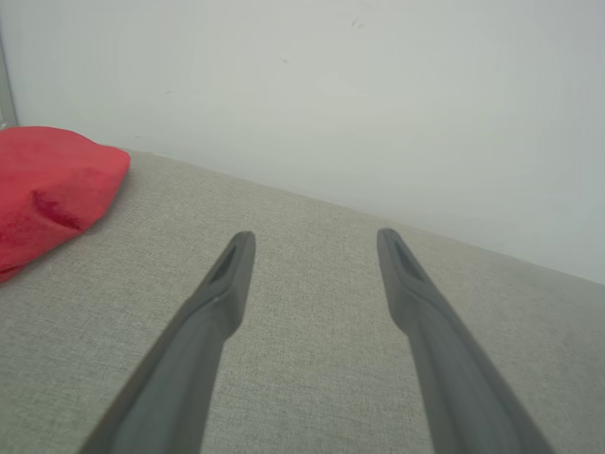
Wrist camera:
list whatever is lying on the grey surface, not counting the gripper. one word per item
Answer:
Cloth
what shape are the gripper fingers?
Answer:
They're long and narrow toward blunt, rounded tips.
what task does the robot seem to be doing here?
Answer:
unclear, nothing between the fingers
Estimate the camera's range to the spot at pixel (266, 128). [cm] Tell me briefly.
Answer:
Looking through the camera, the spot at pixel (266, 128) is about 61.4 centimeters away.
